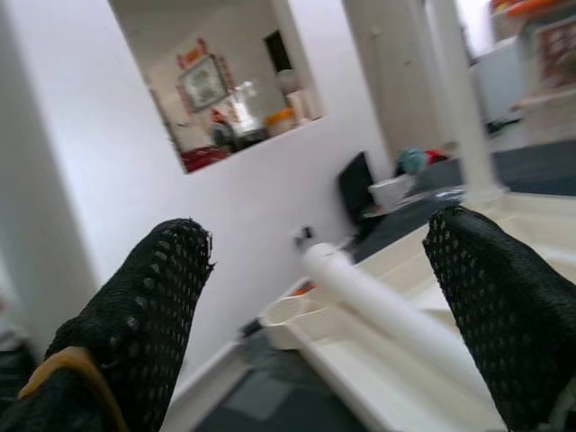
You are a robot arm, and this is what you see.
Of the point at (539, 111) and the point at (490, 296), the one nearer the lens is the point at (490, 296).
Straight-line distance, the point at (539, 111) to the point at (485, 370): 116.9 centimetres.
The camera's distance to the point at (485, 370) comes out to 7.5 centimetres.
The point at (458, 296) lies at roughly 8.5 centimetres from the camera.
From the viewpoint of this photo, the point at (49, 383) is 5.4 centimetres away.
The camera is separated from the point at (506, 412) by 6.9 centimetres.
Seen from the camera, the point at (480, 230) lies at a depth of 8.0 centimetres.
